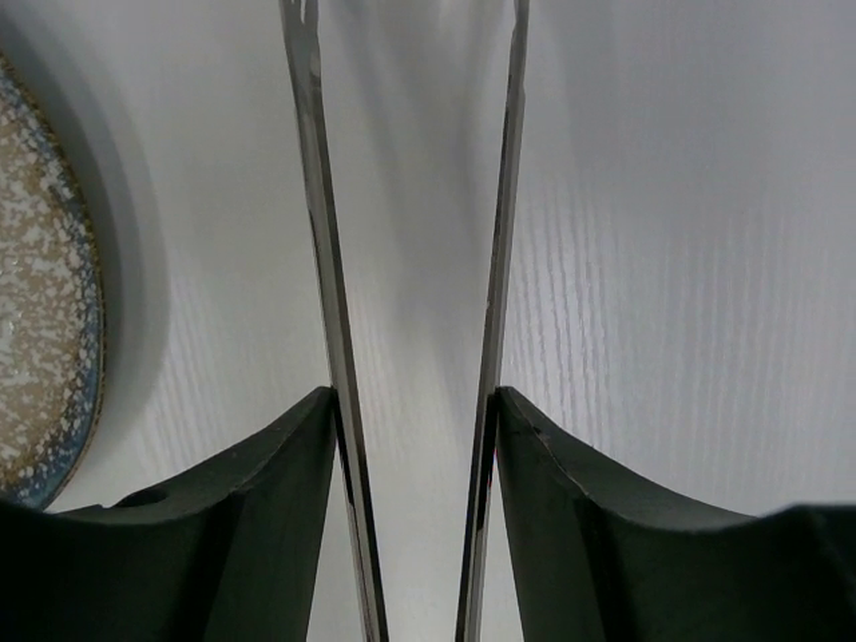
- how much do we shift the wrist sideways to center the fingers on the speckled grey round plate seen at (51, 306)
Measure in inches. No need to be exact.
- 6in to the left
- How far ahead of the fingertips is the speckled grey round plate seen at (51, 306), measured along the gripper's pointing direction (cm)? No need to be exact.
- 6cm
